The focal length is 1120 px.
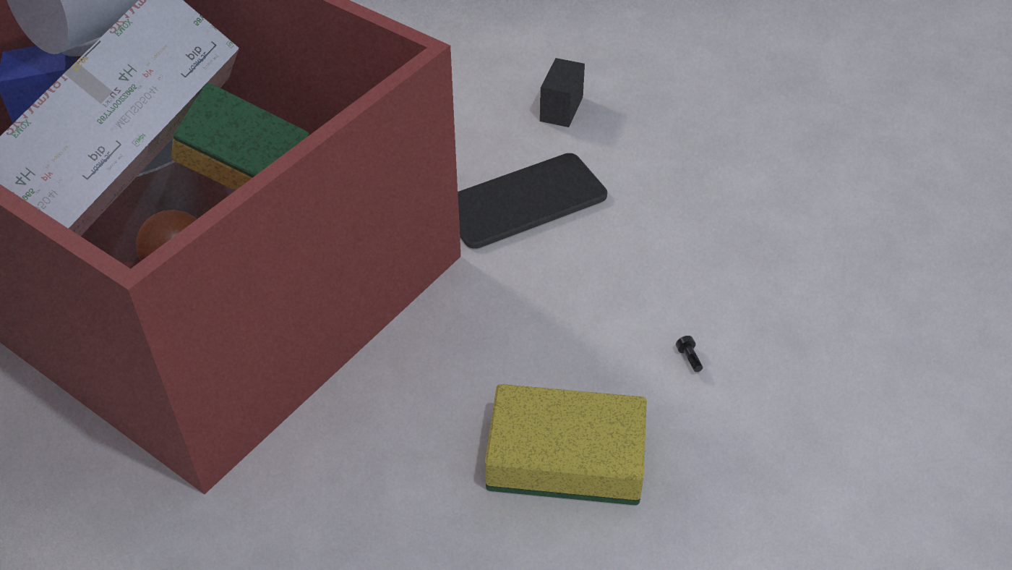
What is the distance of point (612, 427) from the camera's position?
80.9 cm

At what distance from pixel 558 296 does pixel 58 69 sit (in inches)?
17.50

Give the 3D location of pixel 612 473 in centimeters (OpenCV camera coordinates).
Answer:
(7.4, 13.1, 78.3)

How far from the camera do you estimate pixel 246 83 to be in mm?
999

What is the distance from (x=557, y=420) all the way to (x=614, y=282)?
0.18 m

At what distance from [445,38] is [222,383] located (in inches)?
21.85

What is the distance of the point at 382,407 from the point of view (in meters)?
0.87

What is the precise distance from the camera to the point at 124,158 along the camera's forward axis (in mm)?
823

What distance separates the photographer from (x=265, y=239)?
0.74m

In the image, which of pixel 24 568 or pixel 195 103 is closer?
pixel 24 568

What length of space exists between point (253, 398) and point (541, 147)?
404mm

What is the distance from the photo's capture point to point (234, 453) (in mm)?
823

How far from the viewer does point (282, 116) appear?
0.99 metres

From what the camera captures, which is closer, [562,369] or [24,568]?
[24,568]

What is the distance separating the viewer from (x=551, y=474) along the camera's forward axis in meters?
0.79

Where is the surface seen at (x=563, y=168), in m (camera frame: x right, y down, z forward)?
(0.053, -0.108, 1.042)

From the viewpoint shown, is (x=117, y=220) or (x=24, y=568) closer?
(x=24, y=568)
